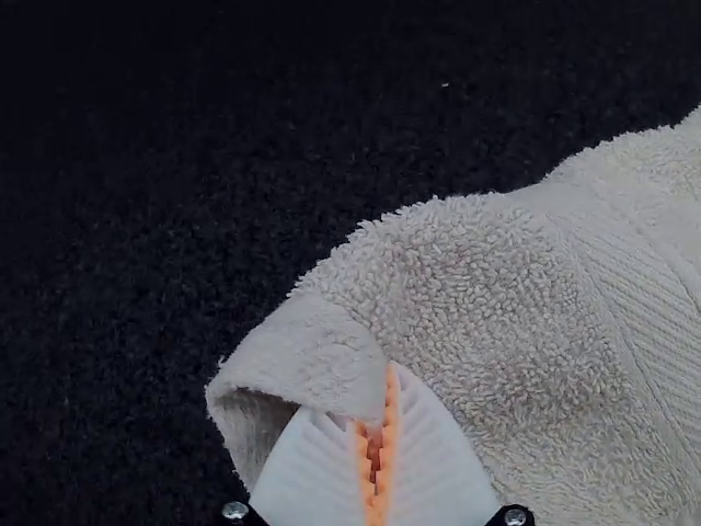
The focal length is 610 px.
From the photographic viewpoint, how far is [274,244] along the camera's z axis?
0.620ft

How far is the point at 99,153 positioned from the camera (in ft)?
0.67

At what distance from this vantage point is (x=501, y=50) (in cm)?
21.7

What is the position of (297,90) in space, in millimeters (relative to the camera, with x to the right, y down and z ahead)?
(-31, -67, 211)

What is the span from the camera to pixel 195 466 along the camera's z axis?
16.4 centimetres

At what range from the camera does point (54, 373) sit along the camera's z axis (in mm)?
173

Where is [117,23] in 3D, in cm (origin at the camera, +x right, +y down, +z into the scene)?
(-12.2, -11.5, 22.9)

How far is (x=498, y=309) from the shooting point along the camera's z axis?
0.14 meters

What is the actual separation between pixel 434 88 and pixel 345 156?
0.04 metres

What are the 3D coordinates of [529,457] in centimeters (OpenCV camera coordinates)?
(3.7, 4.6, 14.2)

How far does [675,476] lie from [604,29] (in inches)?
7.21

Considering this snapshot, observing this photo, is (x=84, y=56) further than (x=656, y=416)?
Yes

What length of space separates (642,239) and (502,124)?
0.07m

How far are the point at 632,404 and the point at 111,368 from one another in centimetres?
15.6

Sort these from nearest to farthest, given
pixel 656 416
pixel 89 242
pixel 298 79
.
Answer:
pixel 656 416
pixel 89 242
pixel 298 79

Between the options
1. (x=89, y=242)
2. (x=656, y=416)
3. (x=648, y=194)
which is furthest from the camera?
(x=89, y=242)

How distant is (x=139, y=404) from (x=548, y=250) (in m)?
0.13

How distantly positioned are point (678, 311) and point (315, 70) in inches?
6.00

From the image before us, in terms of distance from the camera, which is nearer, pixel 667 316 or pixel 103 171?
pixel 667 316

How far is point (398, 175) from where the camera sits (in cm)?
19.7

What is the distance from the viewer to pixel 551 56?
8.54 inches

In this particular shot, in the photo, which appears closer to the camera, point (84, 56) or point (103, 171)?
point (103, 171)

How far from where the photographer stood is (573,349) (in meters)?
0.14
